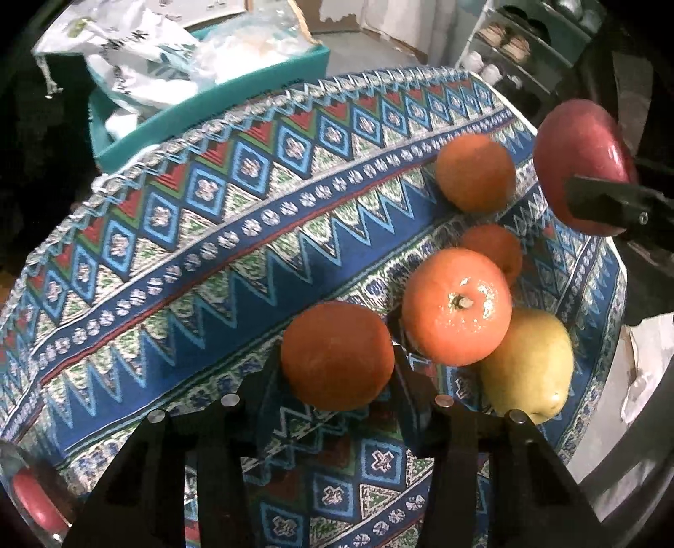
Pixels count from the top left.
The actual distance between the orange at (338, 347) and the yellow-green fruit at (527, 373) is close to 10.2 centimeters.
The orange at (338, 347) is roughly 4.4 centimeters across.
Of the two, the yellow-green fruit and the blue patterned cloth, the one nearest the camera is the yellow-green fruit.
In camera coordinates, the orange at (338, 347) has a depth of 9.1 centimeters.
